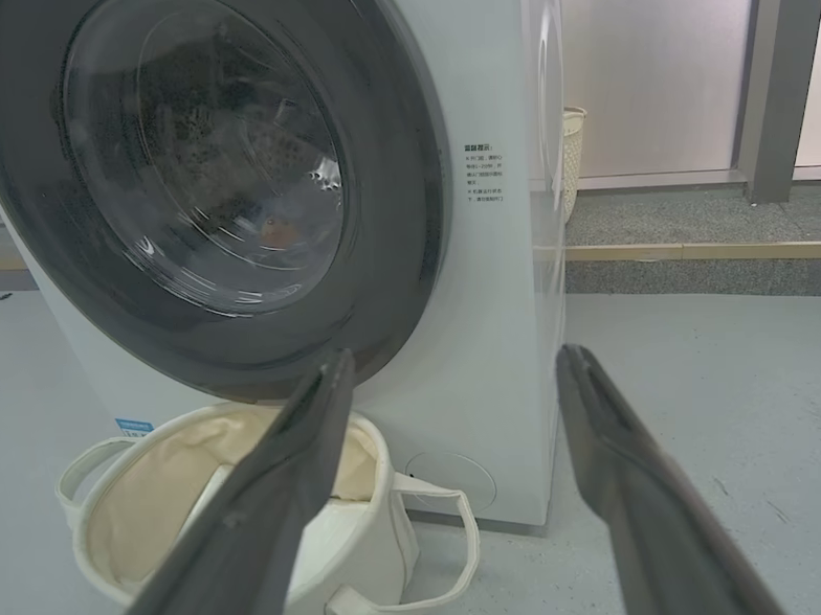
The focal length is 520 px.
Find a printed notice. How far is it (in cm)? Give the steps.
Pixel: (483, 161)
Edge pixels: (482, 143), (486, 201)
Size in the image = sqrt((486 - 482)^2 + (201 - 143)^2) = 58 px
True size: about 4.6 cm
Depth = focal length * true size / size in the image = 520 * 4.6 / 58 = 41.2 cm
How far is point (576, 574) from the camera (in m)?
0.579
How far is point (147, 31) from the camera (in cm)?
45.1
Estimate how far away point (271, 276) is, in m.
0.597
